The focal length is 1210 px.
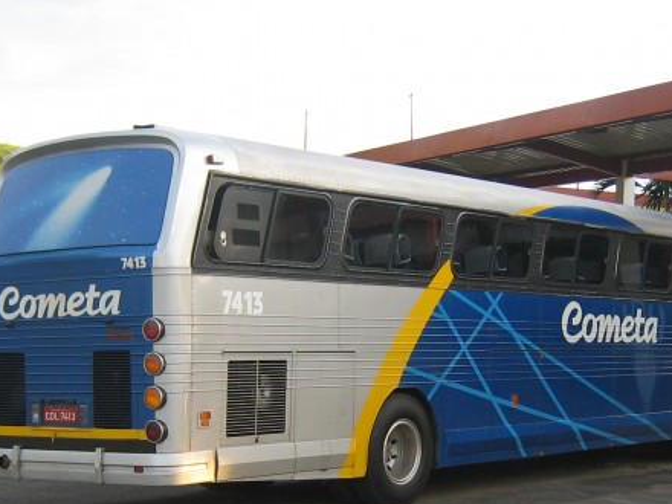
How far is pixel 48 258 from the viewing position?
31.8ft

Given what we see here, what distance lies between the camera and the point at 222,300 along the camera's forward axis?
933cm

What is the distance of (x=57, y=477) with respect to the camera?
9346 millimetres

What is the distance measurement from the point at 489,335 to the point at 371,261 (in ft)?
6.24

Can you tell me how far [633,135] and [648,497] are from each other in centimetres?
1018

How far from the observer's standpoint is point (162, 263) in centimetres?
900

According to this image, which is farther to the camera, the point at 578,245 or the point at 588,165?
the point at 588,165

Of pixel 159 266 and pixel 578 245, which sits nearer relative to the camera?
pixel 159 266

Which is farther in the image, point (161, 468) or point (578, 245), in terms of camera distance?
point (578, 245)

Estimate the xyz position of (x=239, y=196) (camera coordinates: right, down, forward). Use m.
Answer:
(-0.77, -0.44, 9.58)

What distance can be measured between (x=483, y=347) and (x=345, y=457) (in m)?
2.26

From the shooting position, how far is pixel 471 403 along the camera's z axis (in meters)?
11.7

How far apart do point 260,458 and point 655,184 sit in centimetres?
2503

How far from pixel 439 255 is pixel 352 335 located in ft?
4.73

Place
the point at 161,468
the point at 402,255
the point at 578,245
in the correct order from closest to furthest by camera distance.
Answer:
the point at 161,468, the point at 402,255, the point at 578,245

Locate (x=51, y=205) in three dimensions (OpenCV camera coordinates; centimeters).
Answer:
(-235, -39, 996)

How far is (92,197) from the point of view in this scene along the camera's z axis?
31.7ft

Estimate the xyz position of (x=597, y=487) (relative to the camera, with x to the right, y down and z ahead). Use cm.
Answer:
(271, 244, 1259)

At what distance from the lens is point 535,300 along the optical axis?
12690mm

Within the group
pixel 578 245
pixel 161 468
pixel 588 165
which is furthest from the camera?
pixel 588 165

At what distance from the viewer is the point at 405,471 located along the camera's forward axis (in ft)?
36.1

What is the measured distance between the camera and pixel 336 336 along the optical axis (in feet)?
33.9

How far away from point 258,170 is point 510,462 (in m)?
6.75
